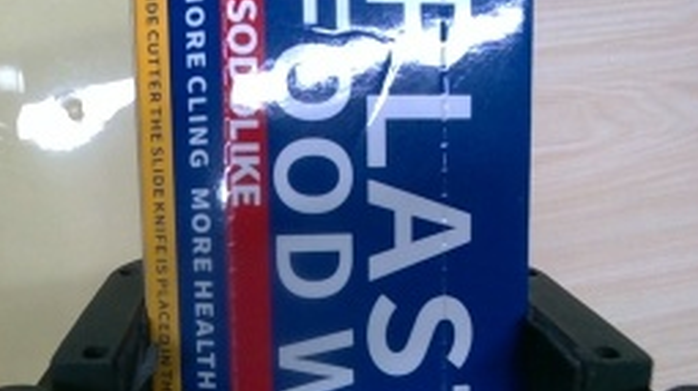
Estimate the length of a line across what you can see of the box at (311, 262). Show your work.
Actual size ≈ 5.4 cm
Edges: (149, 262), (526, 262)
Size in pixels = 526 - 149 = 377 px
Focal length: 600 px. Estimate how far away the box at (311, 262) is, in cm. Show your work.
Distance = focal length · actual size / size in pixels = 600 · 5.4 / 377 = 8.6 cm
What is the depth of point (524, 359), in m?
0.085
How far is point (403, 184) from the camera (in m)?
0.082
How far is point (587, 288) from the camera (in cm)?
38.8
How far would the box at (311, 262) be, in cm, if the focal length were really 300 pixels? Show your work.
Distance = focal length · actual size / size in pixels = 300 · 5.4 / 377 = 4.3 cm
